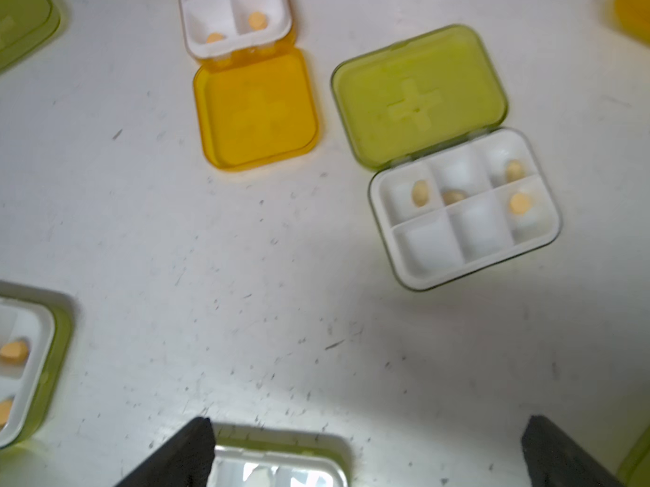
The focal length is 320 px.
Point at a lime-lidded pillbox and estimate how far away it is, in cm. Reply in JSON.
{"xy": [443, 154], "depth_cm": 19.1}
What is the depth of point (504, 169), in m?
0.193
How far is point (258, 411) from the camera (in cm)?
17.2
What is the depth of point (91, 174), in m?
0.200
